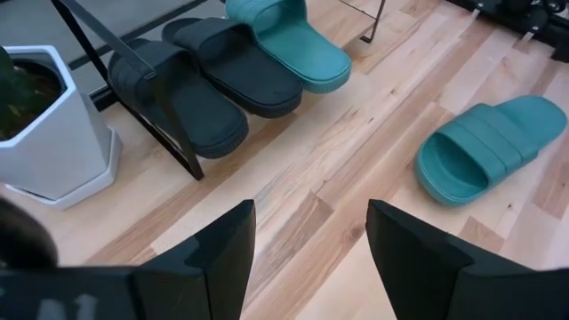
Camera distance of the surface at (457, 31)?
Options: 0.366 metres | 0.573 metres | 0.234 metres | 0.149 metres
0.573 metres
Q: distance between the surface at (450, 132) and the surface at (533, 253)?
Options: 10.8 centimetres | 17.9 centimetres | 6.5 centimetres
17.9 centimetres
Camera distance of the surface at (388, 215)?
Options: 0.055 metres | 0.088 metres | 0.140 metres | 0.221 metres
0.088 metres
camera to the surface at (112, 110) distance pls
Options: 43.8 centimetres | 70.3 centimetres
43.8 centimetres
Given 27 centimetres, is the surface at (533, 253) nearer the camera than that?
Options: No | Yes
No
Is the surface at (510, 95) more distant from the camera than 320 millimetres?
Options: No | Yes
Yes
